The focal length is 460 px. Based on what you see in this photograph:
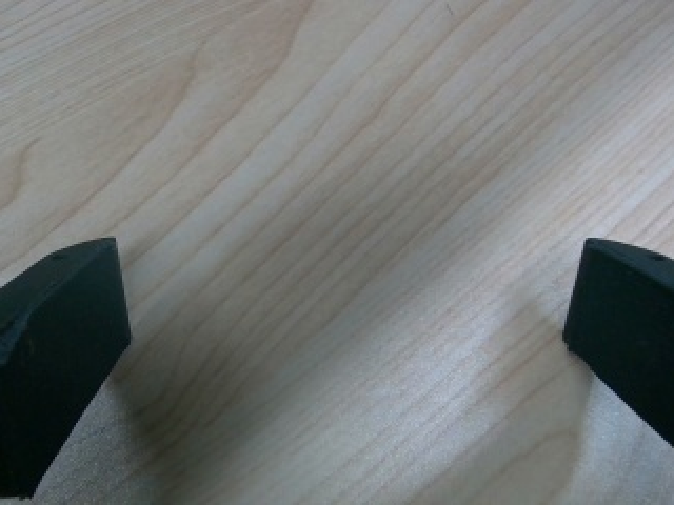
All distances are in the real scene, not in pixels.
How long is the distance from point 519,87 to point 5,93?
0.13 metres

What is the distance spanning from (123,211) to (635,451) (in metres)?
0.11

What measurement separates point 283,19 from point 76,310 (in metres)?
0.09

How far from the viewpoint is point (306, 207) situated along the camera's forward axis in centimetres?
9.9

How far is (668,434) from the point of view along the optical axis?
69mm

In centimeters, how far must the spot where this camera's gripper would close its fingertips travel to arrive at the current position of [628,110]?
7.9

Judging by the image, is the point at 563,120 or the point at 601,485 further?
the point at 563,120

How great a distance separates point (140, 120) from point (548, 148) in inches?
3.79

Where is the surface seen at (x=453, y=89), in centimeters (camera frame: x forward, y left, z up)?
(11.5, -2.9, 4.0)

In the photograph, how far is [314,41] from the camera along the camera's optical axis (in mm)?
119

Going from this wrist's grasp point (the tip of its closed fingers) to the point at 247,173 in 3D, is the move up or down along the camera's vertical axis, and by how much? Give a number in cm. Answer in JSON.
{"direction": "up", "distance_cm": 2.4}

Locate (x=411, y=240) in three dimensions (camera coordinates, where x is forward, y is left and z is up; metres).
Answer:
(0.097, -0.015, 0.002)

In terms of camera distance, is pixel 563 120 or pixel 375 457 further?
pixel 563 120

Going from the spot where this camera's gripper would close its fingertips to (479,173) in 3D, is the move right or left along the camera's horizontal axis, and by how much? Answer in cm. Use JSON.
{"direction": "right", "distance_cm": 2.9}

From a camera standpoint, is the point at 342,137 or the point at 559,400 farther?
the point at 342,137

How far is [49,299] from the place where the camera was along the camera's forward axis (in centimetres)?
5.9

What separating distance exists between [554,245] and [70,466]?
102 millimetres

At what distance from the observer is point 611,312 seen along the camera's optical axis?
0.08 metres

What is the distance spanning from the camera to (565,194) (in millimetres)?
104

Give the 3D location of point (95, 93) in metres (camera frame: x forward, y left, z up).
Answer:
(0.108, 0.060, 0.039)

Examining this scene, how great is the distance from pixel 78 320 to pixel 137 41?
3.32 inches

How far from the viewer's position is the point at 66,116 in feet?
0.34

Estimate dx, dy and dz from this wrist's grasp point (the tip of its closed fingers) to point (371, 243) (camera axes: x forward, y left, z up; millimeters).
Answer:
(-16, -4, 8)

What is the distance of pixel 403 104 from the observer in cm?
11.2

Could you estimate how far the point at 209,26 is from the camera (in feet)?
0.39
